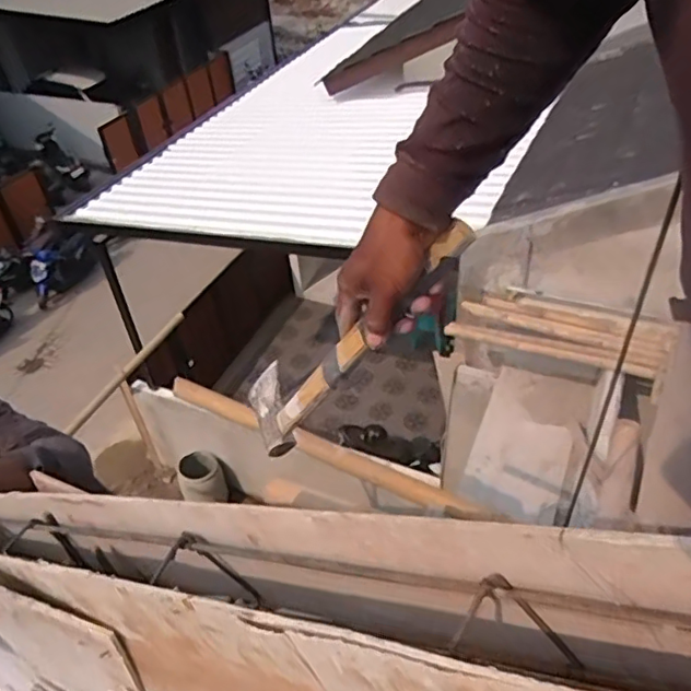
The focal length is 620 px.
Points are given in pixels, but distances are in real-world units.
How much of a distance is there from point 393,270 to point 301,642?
0.284m

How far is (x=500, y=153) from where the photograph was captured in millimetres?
482

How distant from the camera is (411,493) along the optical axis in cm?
130.5

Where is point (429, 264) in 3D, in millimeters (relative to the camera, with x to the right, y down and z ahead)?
(71, -69, 528)

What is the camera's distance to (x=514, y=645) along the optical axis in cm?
46.1

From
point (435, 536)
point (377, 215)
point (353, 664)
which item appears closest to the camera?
point (353, 664)

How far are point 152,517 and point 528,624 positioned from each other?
38.5 centimetres

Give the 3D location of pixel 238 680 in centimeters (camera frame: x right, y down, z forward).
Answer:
(-9.6, 30.2, 55.8)

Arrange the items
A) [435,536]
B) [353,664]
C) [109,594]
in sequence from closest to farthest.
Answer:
1. [353,664]
2. [435,536]
3. [109,594]

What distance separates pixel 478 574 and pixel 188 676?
362mm

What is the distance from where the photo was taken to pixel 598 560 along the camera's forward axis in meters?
0.372

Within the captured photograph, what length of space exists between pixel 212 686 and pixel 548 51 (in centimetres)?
62.9

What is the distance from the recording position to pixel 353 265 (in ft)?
1.749

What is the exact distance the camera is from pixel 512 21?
0.433 m

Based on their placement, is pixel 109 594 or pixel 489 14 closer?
pixel 489 14

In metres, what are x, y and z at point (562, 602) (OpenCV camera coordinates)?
(0.140, 0.166, 0.399)

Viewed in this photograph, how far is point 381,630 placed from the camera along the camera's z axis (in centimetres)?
56.3

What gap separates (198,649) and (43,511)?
339 mm

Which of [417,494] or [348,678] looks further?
[417,494]

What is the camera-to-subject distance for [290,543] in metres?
0.545

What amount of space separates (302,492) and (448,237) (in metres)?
0.862

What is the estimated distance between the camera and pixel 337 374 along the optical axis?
23.64 inches

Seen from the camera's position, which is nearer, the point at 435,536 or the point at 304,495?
the point at 435,536
